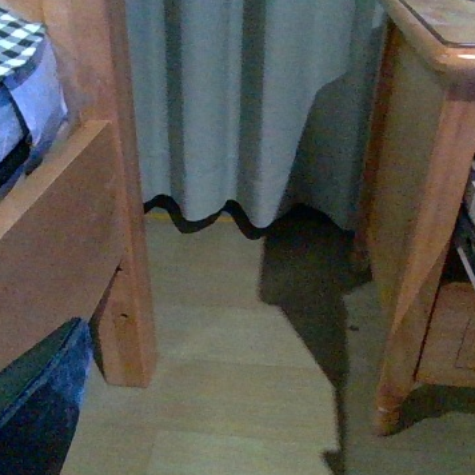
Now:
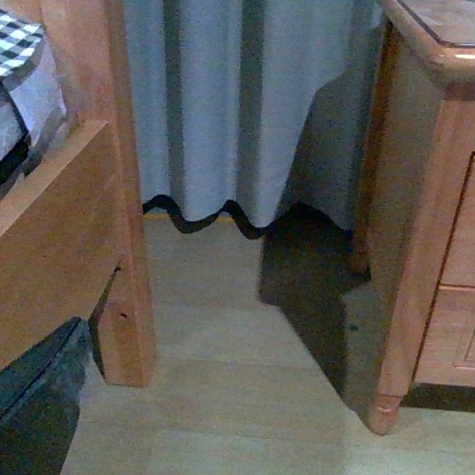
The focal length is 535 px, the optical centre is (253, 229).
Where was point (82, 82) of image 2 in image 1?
[83, 81]
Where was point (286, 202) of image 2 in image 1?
[286, 202]
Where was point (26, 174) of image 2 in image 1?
[27, 174]
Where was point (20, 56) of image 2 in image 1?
[21, 56]
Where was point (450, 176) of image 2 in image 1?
[452, 177]
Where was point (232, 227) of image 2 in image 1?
[233, 227]
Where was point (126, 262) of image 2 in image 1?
[126, 262]
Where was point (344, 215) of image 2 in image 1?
[345, 215]
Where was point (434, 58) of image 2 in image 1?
[436, 58]
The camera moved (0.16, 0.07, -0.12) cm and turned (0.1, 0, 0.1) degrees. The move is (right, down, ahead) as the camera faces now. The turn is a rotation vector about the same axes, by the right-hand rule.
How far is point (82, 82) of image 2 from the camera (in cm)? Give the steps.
Match in image 1: (83, 81)
Lens distortion: small
Corrected for the turn = (83, 81) rotated by (-0.1, 0, -0.1) degrees = (83, 82)
Disparity in x = 83 − 82 = 1 px, too small to triangulate
Depth by eye ≈ 48.9 cm
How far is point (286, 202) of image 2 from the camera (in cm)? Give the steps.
Match in image 1: (286, 202)
Lens distortion: small
Corrected for the turn = (286, 202) rotated by (-0.1, 0, -0.1) degrees = (286, 203)
Disparity in y = 203 − 202 = 1 px, too small to triangulate
Depth by eye ≈ 104.5 cm
